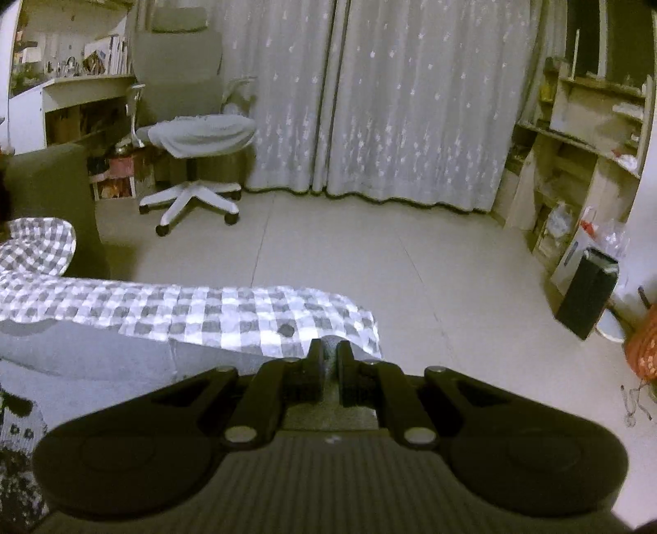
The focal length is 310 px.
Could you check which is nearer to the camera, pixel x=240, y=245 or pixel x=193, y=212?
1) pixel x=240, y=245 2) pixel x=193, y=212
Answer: 1
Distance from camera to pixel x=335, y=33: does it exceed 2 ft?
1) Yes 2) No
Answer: 1
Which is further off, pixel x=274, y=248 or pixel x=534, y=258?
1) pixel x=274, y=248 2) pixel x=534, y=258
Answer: 2
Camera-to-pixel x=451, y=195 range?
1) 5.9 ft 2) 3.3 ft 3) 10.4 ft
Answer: 1
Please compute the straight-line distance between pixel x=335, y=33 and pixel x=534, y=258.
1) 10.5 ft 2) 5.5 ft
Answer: 2
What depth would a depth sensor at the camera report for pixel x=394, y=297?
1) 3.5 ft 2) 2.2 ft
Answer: 1
